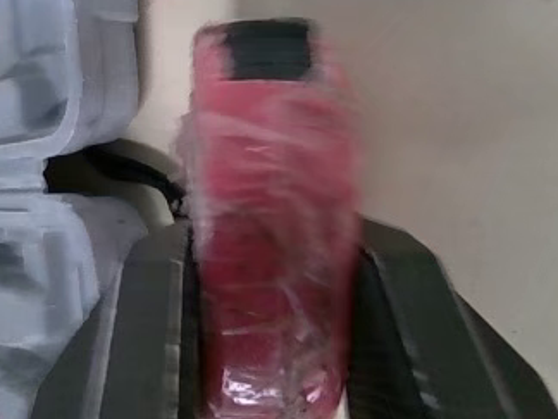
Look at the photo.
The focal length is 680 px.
Relative to the camera, is the spot at (266, 307) nearer than the spot at (78, 147)? (Y/N) Answer: Y
Is the spot at (61, 206) or the spot at (166, 342) the nearer one? Tell me briefly. Answer: The spot at (166, 342).
Straight-line distance, the spot at (319, 381) to the spot at (255, 343)? I need it in centimetres. Tell me briefly. Answer: The distance is about 0.9 cm.
Estimate the distance between the camera and the spot at (255, 343). I need it in centimetres. Tell me briefly. Answer: Its depth is about 7.7 cm.
Give me the depth of the spot at (386, 49). I need it in centimetres. Tell me briefly. Answer: Somewhere near 10.9 cm.
Checking: how far is the spot at (319, 381) from my camera right now? I need it in centimetres. Tell me briefly. Answer: Estimated at 7.9 cm.
In the actual world, the spot at (61, 206) is how far from the spot at (386, 49)? I need it in centimetres. Tell me briefly. Answer: I'd say 7.5 cm.
